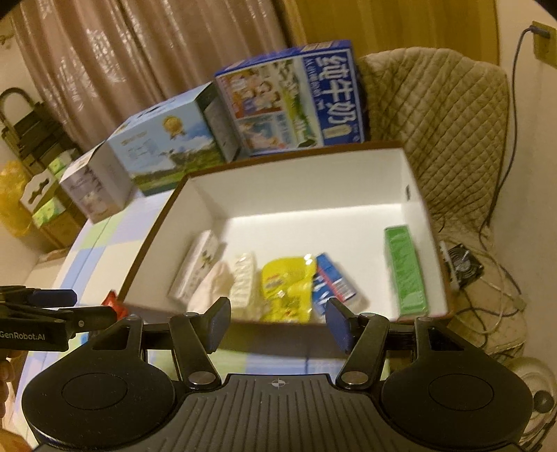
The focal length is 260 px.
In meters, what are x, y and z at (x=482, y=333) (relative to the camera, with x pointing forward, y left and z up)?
(0.458, -0.497, -0.225)

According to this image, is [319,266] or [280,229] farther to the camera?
[280,229]

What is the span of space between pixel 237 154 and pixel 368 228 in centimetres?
40.4

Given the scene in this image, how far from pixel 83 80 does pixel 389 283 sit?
195.8cm

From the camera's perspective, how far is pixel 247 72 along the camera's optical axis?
434 millimetres

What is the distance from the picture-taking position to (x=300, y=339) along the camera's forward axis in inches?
8.61

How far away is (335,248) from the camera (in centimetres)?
37.2

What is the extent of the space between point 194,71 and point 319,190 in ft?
4.200

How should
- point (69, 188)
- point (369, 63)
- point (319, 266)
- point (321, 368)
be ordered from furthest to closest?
point (69, 188) → point (369, 63) → point (319, 266) → point (321, 368)

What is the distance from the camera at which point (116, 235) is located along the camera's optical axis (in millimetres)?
578

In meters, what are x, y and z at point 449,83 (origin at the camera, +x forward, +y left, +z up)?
(0.412, -0.388, 0.355)

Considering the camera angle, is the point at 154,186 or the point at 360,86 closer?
the point at 360,86

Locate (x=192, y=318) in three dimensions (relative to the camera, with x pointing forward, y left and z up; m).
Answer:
(0.096, 0.034, -0.031)

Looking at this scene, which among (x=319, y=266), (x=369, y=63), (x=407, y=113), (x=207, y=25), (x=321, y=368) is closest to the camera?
(x=321, y=368)

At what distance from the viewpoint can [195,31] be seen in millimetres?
1005

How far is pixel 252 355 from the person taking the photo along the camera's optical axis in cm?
30.0

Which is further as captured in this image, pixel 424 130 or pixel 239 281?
pixel 424 130

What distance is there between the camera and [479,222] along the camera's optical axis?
623 millimetres

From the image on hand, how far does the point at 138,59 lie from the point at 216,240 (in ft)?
4.480

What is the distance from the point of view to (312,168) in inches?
14.30

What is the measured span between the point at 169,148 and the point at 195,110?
12.2 cm

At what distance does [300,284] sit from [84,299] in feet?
1.627

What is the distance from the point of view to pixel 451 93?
1.400ft
